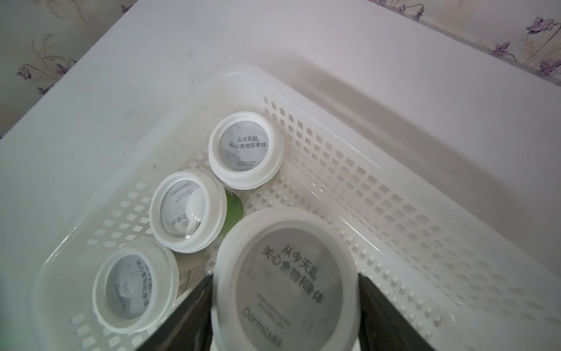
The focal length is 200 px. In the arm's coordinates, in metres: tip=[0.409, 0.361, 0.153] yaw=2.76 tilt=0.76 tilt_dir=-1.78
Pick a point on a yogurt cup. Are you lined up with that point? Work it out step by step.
Yogurt cup: at (246, 143)
Where the gripper would land if lowered straight down: (282, 286)
Gap right in the picture ≈ -0.045 m
Gap up in the picture ≈ 0.101 m
Picture right, in the arm's axes = (cos(yaw), sin(yaw)) = (cos(2.76), sin(2.76)) = (-0.928, 0.372)
Picture up, in the arm's axes = (-sin(yaw), cos(yaw)) = (-0.372, -0.928)
Move = gap right × picture right + gap up × picture up = -0.045 × (-0.928, 0.372) + 0.101 × (-0.372, -0.928) = (0.004, -0.110) m
Target = tip + move = (0.409, 0.361) + (0.004, -0.110) = (0.413, 0.251) m
Distance to move = √(0.004² + (-0.110)²) = 0.110 m
Lined up (within 0.02 m)? 0.110 ≥ 0.02, so no
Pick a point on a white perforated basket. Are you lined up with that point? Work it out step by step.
White perforated basket: at (476, 295)
Where the gripper would land if lowered straight down: (282, 286)
Gap right in the picture ≈ 0.148 m
Gap up in the picture ≈ -0.022 m
Picture right, in the arm's axes = (cos(yaw), sin(yaw)) = (cos(2.76), sin(2.76)) = (-0.928, 0.372)
Picture up, in the arm's axes = (-sin(yaw), cos(yaw)) = (-0.372, -0.928)
Move = gap right × picture right + gap up × picture up = 0.148 × (-0.928, 0.372) + (-0.022) × (-0.372, -0.928) = (-0.129, 0.075) m
Target = tip + move = (0.409, 0.361) + (-0.129, 0.075) = (0.280, 0.436) m
Distance to move = √((-0.129)² + 0.075²) = 0.149 m
Lined up (within 0.02 m)? 0.149 ≥ 0.02, so no
